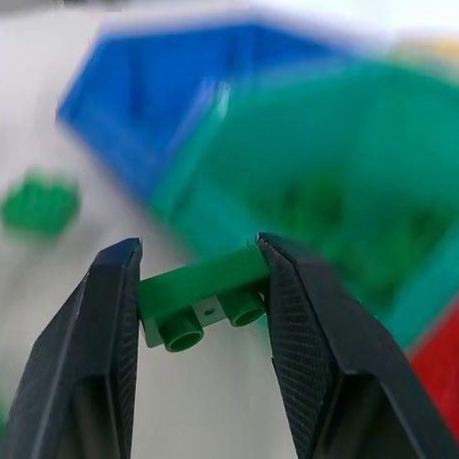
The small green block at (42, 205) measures 4cm across.
